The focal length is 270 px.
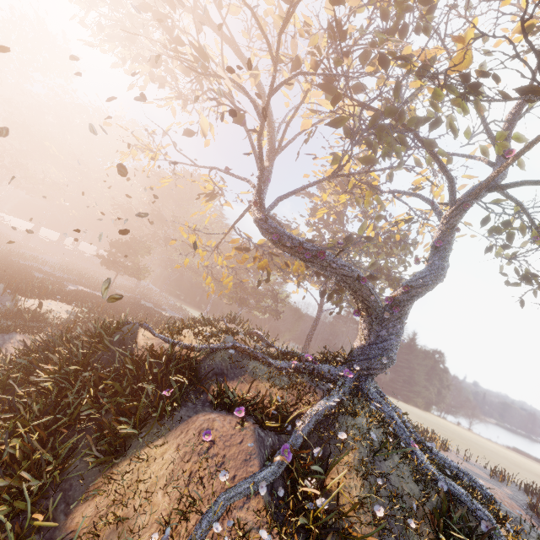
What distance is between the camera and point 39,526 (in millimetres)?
5289

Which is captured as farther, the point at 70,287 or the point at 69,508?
the point at 70,287

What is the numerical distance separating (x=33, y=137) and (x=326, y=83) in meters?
60.3

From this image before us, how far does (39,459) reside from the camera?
21.4 ft

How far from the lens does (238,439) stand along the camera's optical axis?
23.7 feet

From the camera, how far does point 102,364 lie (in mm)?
9195

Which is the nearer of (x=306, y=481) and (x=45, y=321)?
(x=306, y=481)

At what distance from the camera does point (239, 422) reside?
756 cm

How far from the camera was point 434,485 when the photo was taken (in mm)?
8109

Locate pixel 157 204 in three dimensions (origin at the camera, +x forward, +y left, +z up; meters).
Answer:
(58.69, 24.48, 14.21)

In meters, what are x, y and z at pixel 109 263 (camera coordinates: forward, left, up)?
(36.69, 21.84, 0.86)

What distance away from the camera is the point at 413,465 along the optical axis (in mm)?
8617

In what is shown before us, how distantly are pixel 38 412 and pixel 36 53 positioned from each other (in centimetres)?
7486

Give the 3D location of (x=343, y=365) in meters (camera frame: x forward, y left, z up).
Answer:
(12.20, -3.33, -4.33)

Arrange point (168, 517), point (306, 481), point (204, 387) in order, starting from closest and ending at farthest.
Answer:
point (168, 517)
point (306, 481)
point (204, 387)

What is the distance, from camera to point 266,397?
31.0ft

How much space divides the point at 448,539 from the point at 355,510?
249 centimetres

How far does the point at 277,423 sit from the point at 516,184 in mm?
14433

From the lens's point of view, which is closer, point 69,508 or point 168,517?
point 168,517

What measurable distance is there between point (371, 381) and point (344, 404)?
2075mm

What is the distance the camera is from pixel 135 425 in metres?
7.54

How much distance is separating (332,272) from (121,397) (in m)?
9.44

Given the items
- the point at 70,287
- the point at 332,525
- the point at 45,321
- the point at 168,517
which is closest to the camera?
the point at 168,517
